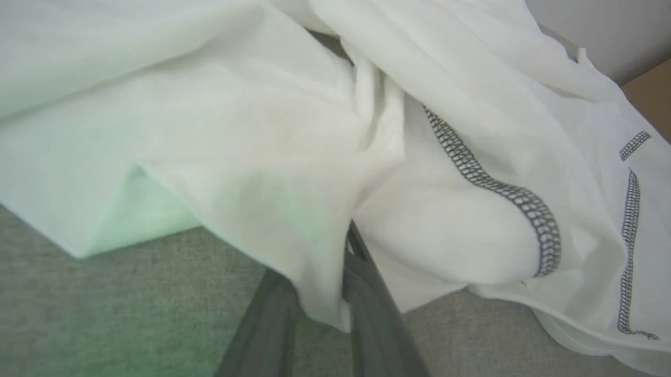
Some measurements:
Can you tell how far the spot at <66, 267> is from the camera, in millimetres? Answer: 69 mm.
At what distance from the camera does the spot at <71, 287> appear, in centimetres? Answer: 6.9 cm.
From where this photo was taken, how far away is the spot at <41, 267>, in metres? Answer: 0.067 m.
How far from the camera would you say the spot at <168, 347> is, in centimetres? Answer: 7.4 cm.
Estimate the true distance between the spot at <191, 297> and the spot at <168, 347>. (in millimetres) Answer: 14 mm.
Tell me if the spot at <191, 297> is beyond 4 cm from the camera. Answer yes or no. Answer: Yes.
